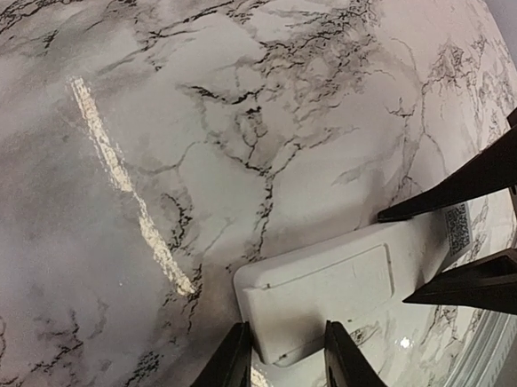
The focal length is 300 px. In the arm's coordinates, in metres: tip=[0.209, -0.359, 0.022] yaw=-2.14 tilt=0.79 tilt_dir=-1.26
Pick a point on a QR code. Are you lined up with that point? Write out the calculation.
QR code: at (457, 218)
Going straight down, the gripper lands at: (287, 335)
Gap right in the image ~ 0.112 m
Gap up in the image ~ 0.038 m
Image right, in the arm's axes = (cos(yaw), sin(yaw)) = (cos(-2.14), sin(-2.14)) = (-0.539, -0.842)
Image up, in the arm's axes = (-sin(yaw), cos(yaw)) = (0.842, -0.539)
Move = gap right * image right + gap up * image up = 0.112 * (-0.539, -0.842) + 0.038 * (0.842, -0.539) = (-0.028, -0.115) m
Target = tip + move = (0.209, -0.359) + (-0.028, -0.115) = (0.181, -0.474) m
Length of the move = sqrt((-0.028)**2 + (-0.115)**2) = 0.118 m
Lined up (within 0.02 m)? 0.118 >= 0.02, so no
